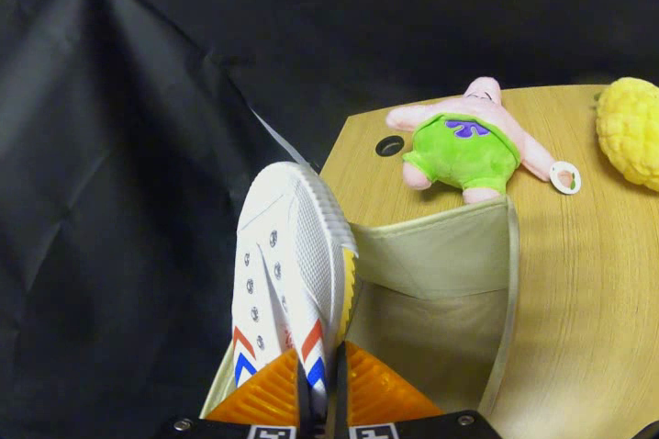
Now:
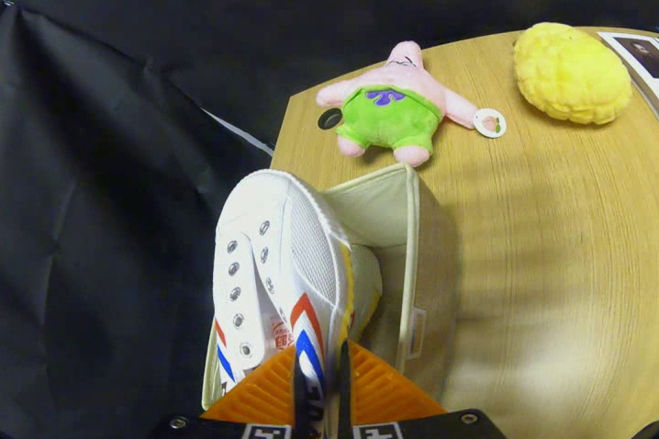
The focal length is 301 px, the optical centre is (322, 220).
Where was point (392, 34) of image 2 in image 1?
[463, 69]
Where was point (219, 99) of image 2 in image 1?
[274, 105]
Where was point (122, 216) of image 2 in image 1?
[142, 203]
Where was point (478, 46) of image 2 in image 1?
[555, 95]
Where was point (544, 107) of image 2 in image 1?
[625, 168]
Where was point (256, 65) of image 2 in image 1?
[321, 77]
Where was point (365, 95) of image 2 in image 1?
[444, 124]
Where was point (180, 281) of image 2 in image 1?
[185, 284]
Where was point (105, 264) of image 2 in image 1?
[110, 249]
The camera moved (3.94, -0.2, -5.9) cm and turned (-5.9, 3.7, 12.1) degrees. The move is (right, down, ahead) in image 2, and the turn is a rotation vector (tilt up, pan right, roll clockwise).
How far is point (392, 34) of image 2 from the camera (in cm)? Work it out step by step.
Match in image 1: (463, 69)
Lens distortion: too large to triangulate
Estimated depth ≈ 61.6 cm
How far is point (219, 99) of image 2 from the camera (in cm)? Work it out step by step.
Match in image 1: (274, 105)
Lens distortion: too large to triangulate
Estimated depth ≈ 95.1 cm
